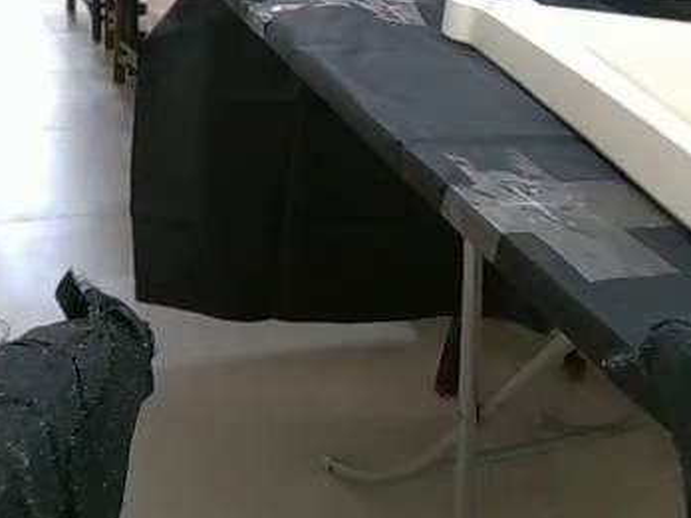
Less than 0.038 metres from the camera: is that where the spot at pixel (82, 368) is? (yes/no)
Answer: No
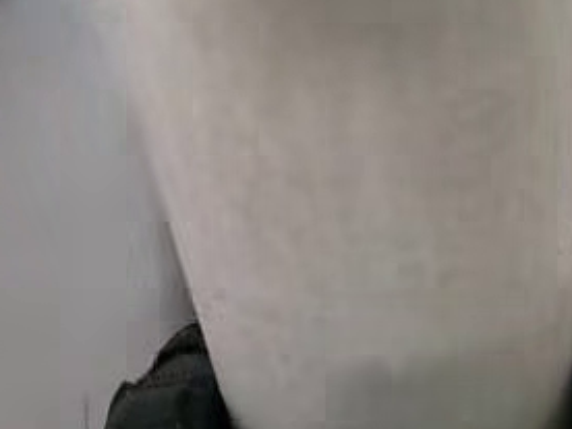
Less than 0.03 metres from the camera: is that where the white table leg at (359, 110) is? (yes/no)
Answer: No
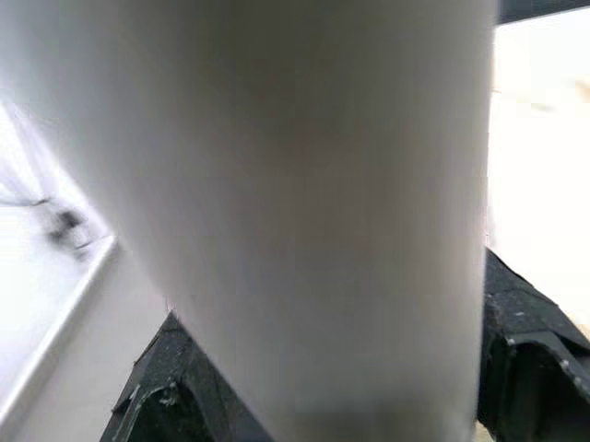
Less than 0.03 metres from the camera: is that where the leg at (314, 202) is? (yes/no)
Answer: No
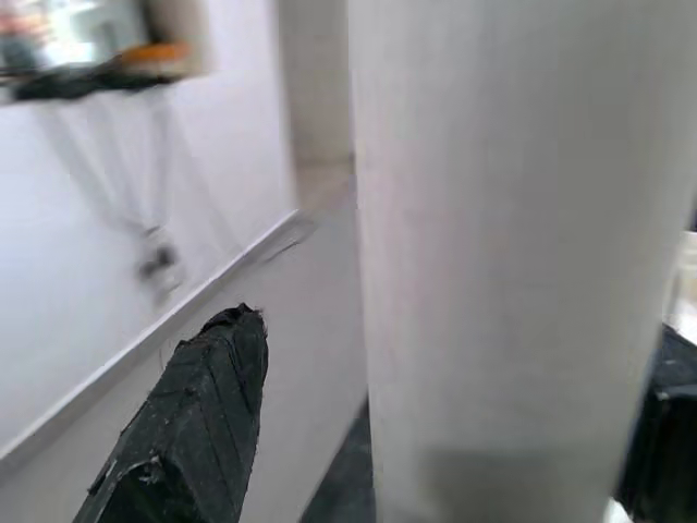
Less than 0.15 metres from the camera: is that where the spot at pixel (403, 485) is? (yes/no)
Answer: Yes
